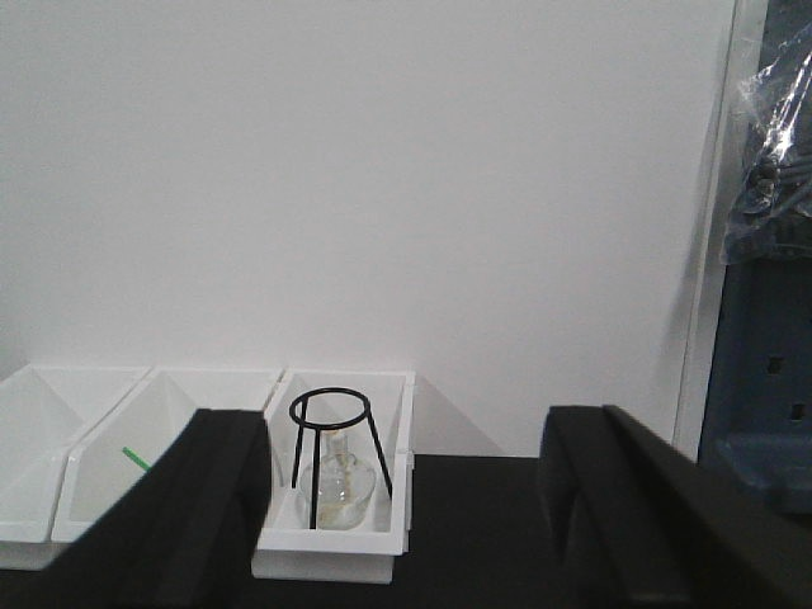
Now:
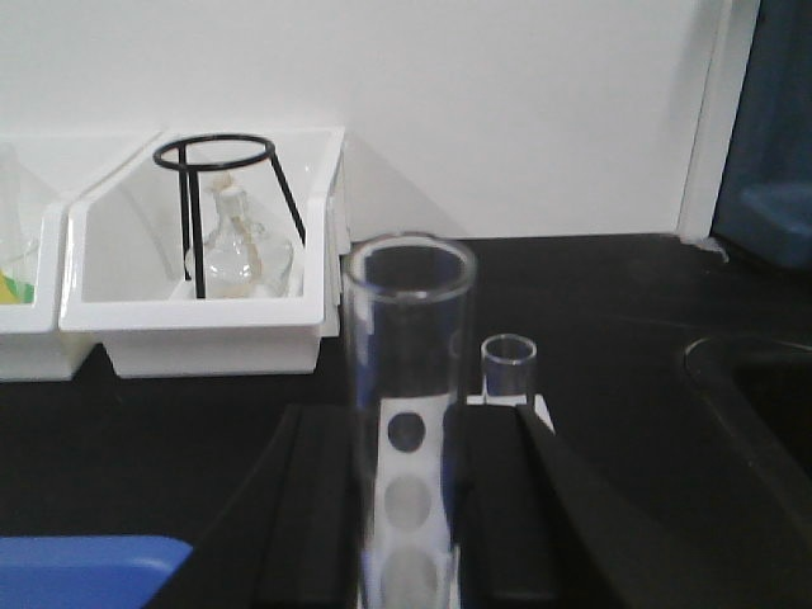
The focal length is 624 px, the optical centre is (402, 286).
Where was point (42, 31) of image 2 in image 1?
[210, 304]
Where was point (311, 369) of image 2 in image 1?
[388, 581]
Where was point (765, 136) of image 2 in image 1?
[731, 400]
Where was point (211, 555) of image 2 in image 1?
on the gripper
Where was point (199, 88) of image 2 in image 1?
[313, 343]
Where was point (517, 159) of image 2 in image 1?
[542, 400]
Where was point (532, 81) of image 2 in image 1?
[553, 349]
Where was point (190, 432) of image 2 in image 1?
out of view
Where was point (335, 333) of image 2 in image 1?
[404, 547]
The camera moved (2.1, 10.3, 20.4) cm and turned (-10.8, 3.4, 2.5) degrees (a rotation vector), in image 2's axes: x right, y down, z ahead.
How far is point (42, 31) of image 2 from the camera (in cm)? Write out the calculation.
Same point in image 1: (210, 304)
Lens distortion: small
With the camera's turn undone = (210, 304) rotated by (10.8, -3.4, -2.5) degrees = (165, 194)
Disparity in y = 194 - 31 = 163 px
Pixels from centre = 194 - 286 = -92 px
Depth = (focal length * move down - pixels from centre * move ahead) / disparity = (624 * 10.3 - (-92) * 20.4) / 163 = (6427.2 - (-1876.8)) / 163 = 8304 / 163 = 50.9 cm
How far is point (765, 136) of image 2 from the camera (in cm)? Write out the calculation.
Same point in image 1: (731, 400)
Lens distortion: small
With the camera's turn undone = (731, 400) rotated by (10.8, -3.4, -2.5) degrees = (683, 267)
Disparity in y = 267 - 136 = 131 px
Pixels from centre = 267 - 286 = -19 px
Depth = (focal length * move down - pixels from centre * move ahead) / disparity = (624 * 10.3 - (-19) * 20.4) / 131 = (6427.2 - (-387.6)) / 131 = 6814.8 / 131 = 52.0 cm
